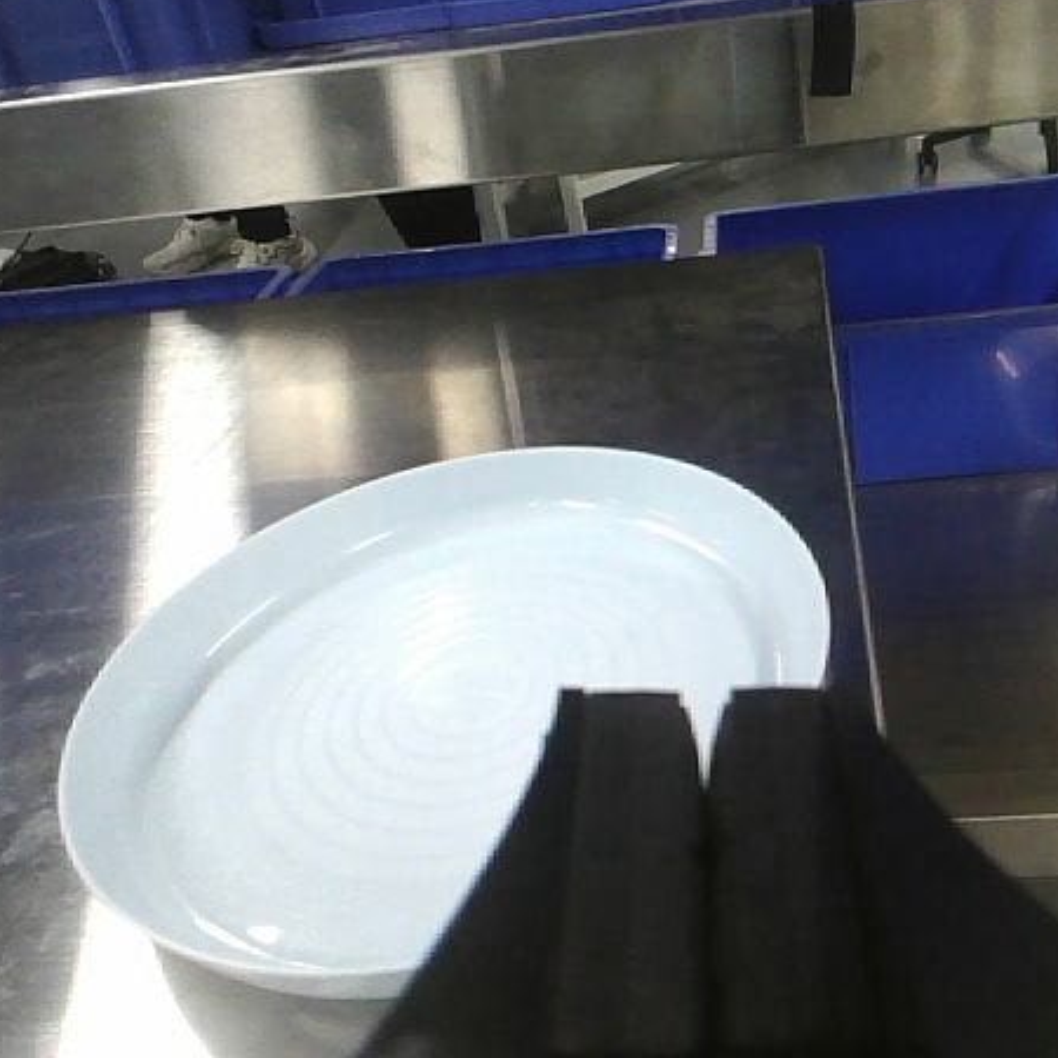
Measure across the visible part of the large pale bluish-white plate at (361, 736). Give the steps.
True size ≈ 17.9 cm
Endpoints: (121, 911), (718, 477)
Size in the image = √((718 - 121)² + (911 - 477)²) = 738 px
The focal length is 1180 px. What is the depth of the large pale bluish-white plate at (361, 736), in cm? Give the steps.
Distance from the camera = focal length × true size / size in the image = 1180 × 17.9 / 738 = 28.6 cm
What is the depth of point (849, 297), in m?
1.258
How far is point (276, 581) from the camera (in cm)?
34.2
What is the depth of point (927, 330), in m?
1.044
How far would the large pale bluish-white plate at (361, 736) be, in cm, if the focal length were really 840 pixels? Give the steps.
Distance from the camera = focal length × true size / size in the image = 840 × 17.9 / 738 = 20.4 cm
